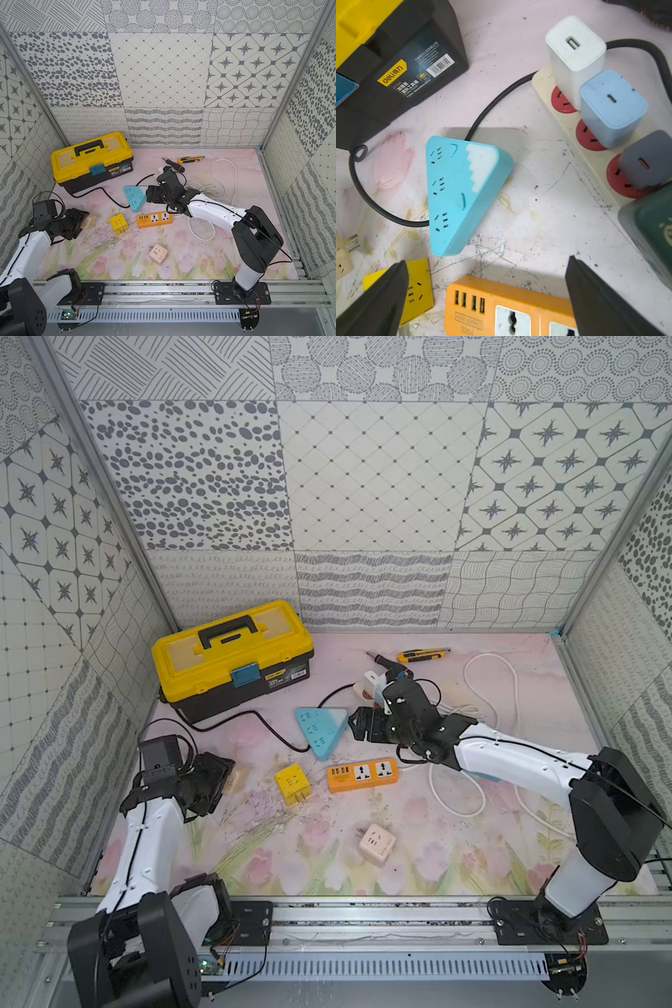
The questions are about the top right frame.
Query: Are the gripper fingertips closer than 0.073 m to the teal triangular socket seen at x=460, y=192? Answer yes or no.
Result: no
